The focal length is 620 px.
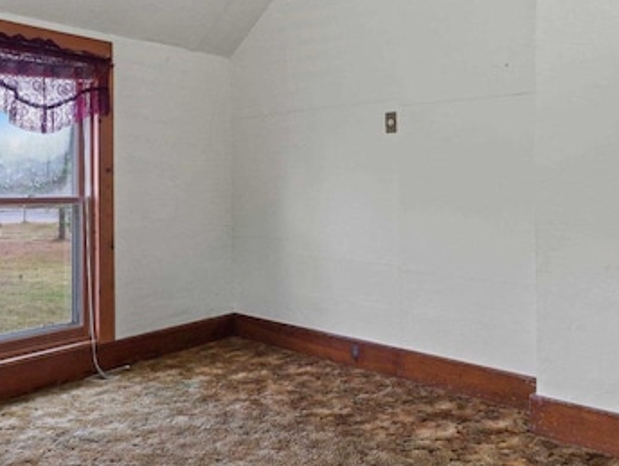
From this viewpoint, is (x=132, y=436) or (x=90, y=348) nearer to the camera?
(x=132, y=436)

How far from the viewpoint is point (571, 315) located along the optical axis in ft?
9.78

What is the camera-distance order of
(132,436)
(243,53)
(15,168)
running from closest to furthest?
(132,436) → (15,168) → (243,53)

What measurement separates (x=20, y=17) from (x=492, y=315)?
3192mm

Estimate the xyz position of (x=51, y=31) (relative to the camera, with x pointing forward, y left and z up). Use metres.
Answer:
(3.61, 1.57, 1.23)

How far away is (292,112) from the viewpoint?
4.39m

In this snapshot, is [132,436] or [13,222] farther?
[13,222]

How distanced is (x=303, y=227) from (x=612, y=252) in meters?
2.09

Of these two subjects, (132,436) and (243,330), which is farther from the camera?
(243,330)

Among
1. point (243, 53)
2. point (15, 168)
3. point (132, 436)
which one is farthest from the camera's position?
point (243, 53)

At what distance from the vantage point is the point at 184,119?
4.46 m

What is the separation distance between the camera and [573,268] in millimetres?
2962

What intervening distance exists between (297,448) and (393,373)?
1.18 metres

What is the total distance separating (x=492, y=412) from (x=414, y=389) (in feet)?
1.60

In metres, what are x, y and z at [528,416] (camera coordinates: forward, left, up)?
(3.28, -1.11, -0.93)

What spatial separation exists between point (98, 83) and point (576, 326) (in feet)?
10.1

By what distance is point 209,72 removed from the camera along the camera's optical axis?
462 cm

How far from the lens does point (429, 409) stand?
3401 millimetres

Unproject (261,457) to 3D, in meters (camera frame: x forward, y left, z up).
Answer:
(2.81, 0.22, -0.99)

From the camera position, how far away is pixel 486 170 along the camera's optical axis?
138 inches

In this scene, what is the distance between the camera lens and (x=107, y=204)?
3984 mm

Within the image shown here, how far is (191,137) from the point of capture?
4528 mm

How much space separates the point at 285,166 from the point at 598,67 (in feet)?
7.31
